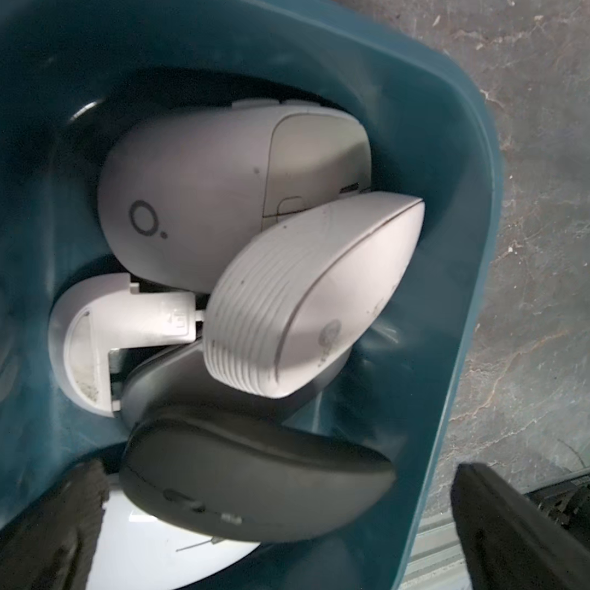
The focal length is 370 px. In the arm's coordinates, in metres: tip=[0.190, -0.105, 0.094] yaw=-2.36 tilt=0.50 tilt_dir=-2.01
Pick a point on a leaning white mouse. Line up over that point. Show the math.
Leaning white mouse: at (309, 292)
Where the gripper would land: (207, 380)
Offset right in the image ≈ 0.019 m
Offset up in the image ≈ 0.043 m
Image right, in the arm's axes = (cos(yaw), sin(yaw)) = (cos(-2.36), sin(-2.36)) = (-0.710, -0.704)
Image up, in the arm's axes = (-sin(yaw), cos(yaw)) = (0.704, -0.710)
Move = offset right × image right + offset up × image up = 0.019 × (-0.710, -0.704) + 0.043 × (0.704, -0.710) = (0.017, -0.044) m
Target = tip + move = (0.190, -0.105) + (0.017, -0.044) = (0.207, -0.149) m
Distance to move = √(0.017² + (-0.044)²) = 0.047 m
Lined up before the move (within 0.02 m)? 0.047 ≥ 0.02, so no
